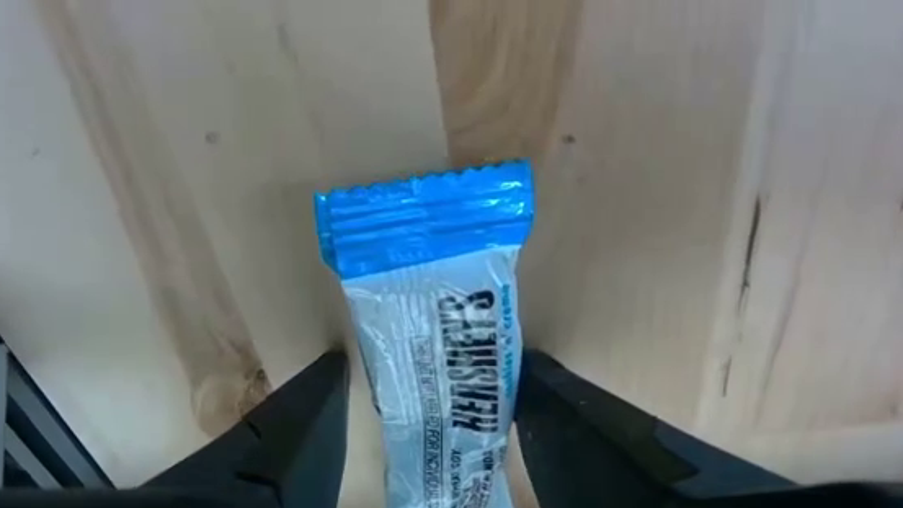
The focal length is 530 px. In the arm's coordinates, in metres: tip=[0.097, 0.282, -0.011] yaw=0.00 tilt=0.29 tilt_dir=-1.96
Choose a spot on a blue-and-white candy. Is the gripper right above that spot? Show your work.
Blue-and-white candy: at (430, 329)
Going straight down, the gripper lands at: (445, 380)
Offset right in the picture ≈ -0.004 m
Offset up in the picture ≈ 0.026 m
Picture right, in the arm's axes = (cos(yaw), sin(yaw)) = (cos(0.00), sin(0.00)) = (1.000, 0.000)
Picture up, in the arm's axes = (-sin(yaw), cos(yaw)) = (0.000, 1.000)
Move = offset right · picture right + offset up · picture up = -0.004 · (1.000, 0.000) + 0.026 · (0.000, 1.000) = (-0.004, 0.026) m
New position = tip + move = (0.097, 0.282) + (-0.004, 0.026) = (0.093, 0.308) m
Length of the move = √((-0.004)² + 0.026²) = 0.026 m
Lined up (within 0.02 m)? 0.026 ≥ 0.02, so no
